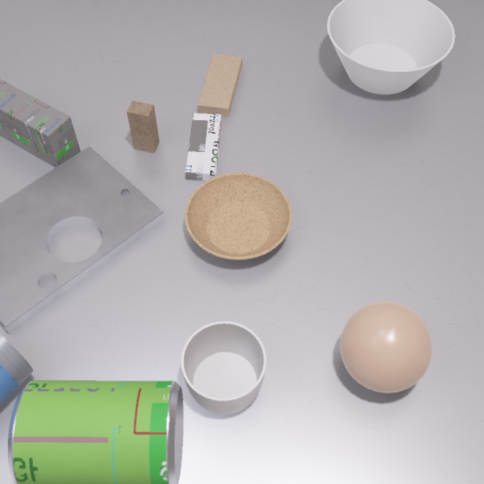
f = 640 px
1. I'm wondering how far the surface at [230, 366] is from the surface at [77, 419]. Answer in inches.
~5.5 inches
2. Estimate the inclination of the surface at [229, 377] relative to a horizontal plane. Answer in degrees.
~0 degrees
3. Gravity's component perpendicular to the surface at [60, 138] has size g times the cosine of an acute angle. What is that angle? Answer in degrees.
~90 degrees
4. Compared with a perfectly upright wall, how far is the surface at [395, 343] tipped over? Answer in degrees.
~68 degrees
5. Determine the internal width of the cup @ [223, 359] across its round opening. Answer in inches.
~2.4 inches
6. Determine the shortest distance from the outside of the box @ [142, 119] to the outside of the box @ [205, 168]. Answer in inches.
~1.3 inches
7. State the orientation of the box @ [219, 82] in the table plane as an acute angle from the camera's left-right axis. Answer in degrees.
~80 degrees
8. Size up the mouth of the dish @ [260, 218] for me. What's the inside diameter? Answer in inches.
~3.6 inches
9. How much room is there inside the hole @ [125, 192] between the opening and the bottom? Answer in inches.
~0.4 inches
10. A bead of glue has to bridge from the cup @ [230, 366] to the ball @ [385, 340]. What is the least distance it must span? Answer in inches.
~2.3 inches
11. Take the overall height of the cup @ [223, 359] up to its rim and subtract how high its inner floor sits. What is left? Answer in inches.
~1.7 inches
